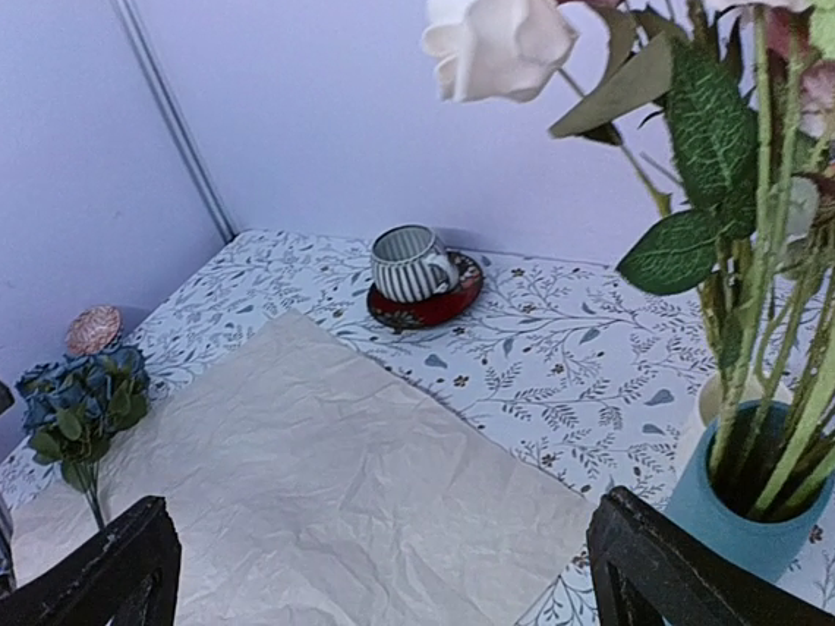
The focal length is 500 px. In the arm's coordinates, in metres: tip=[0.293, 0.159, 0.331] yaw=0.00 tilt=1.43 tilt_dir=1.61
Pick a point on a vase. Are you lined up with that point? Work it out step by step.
Vase: at (763, 549)
Spot straight below the gripper: below the image
Error right in the image ≈ 0.131 m
Error up in the image ≈ 0.005 m
Image right, in the arm's axes = (cos(yaw), sin(yaw)) = (cos(0.00), sin(0.00)) = (1.000, 0.000)
Image up, in the arm's axes = (-sin(yaw), cos(yaw)) = (0.000, 1.000)
Move = error right × image right + error up × image up = 0.131 × (1.000, 0.000) + 0.005 × (0.000, 1.000) = (0.131, 0.005) m
Target = tip + move = (0.293, 0.159) + (0.131, 0.005) = (0.424, 0.164) m
Length of the move = √(0.131² + 0.005²) = 0.131 m
Lined up (within 0.02 m)? 0.131 ≥ 0.02, so no
